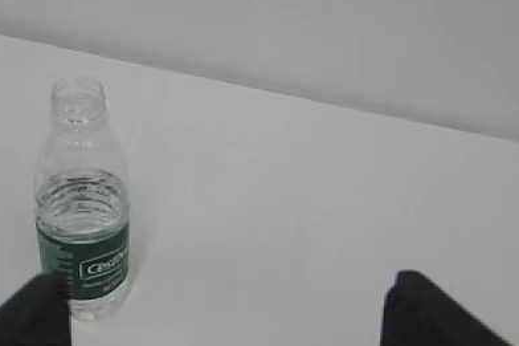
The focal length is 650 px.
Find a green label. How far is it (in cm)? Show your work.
Position in the image: (95, 267)
Endpoints: (41, 265), (127, 261)
Size in the image = sqrt((127 - 41)^2 + (265 - 261)^2) = 86 px
Physical size: about 5.5 cm
Depth = focal length * physical size / size in the image = 650 * 5.5 / 86 = 41.6 cm
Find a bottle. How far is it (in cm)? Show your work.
Position in the image: (81, 167)
Endpoints: (35, 198), (127, 198)
Size in the image = 127 - 35 = 92 px
Physical size: about 5.6 cm
Depth = focal length * physical size / size in the image = 650 * 5.6 / 92 = 39.6 cm
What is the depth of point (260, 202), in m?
0.562
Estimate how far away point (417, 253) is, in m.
0.533
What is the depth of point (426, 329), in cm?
9.9
